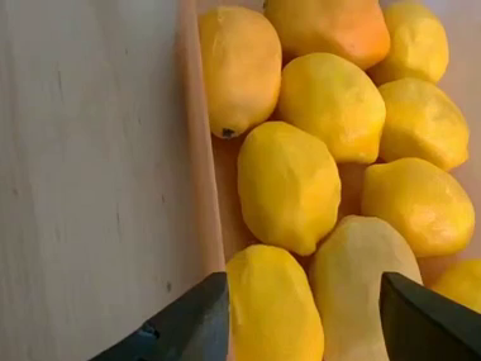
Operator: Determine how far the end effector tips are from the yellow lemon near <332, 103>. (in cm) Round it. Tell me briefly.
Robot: Distance from the claw tips to the yellow lemon near <332, 103> is estimated at 14 centimeters.
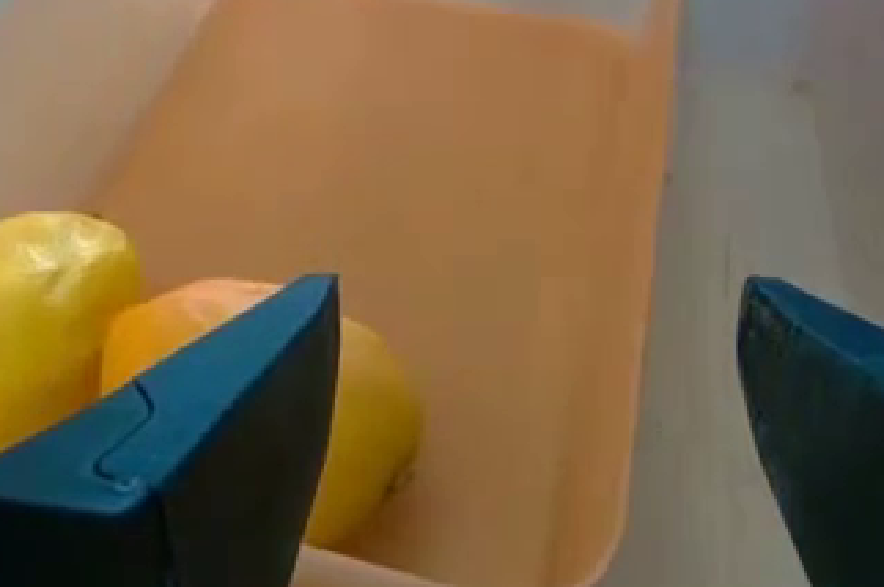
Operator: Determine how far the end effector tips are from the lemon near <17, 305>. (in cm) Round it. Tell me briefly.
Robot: Distance from the claw tips to the lemon near <17, 305> is estimated at 14 centimeters.
